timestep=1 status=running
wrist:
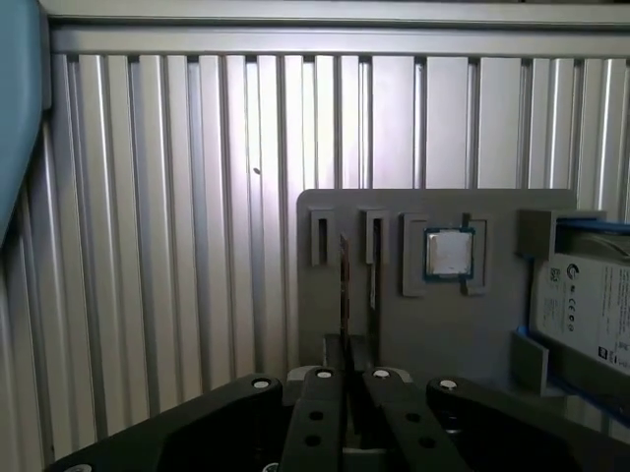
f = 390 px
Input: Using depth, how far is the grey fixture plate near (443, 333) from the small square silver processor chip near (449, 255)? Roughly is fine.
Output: 61 millimeters
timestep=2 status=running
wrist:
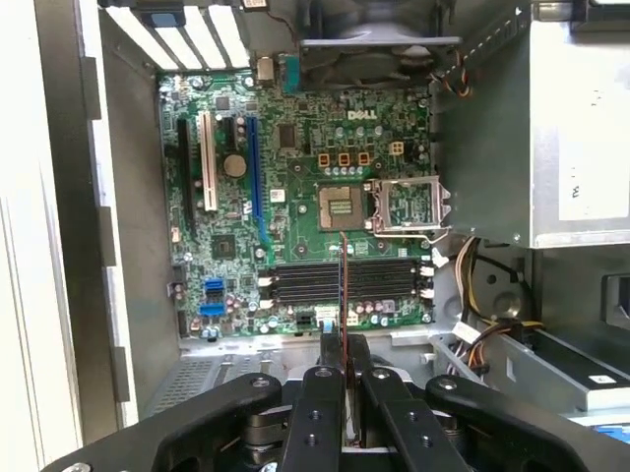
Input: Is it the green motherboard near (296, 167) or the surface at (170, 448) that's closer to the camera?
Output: the surface at (170, 448)
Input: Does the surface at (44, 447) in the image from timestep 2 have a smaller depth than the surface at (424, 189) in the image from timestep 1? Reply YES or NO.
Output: NO
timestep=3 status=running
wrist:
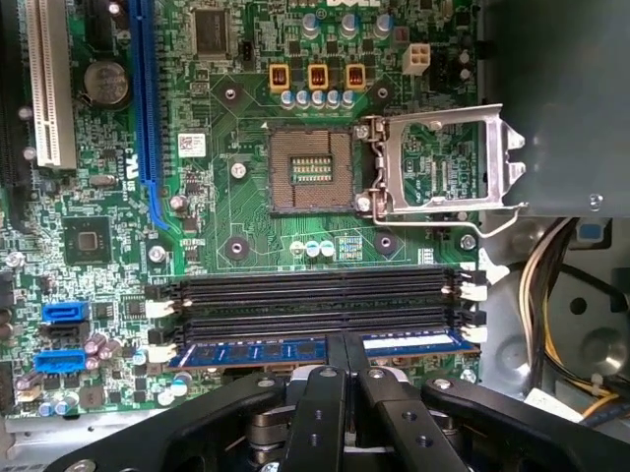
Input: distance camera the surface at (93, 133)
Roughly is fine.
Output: 185 millimeters
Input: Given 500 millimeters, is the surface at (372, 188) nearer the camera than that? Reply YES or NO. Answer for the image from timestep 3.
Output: YES
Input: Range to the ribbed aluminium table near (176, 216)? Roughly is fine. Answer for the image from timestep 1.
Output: 274 millimeters
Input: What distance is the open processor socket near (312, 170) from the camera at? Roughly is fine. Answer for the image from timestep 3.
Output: 194 millimeters
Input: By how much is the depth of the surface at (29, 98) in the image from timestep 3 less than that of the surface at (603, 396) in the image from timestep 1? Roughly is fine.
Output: 42 millimeters
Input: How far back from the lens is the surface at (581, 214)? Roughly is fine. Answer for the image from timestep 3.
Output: 144 millimeters
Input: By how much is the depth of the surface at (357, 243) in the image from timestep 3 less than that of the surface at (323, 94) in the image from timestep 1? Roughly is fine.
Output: 72 millimeters
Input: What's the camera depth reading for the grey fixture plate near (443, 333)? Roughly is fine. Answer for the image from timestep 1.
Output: 286 millimeters
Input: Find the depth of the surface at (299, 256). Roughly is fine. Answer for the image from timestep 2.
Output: 368 millimeters
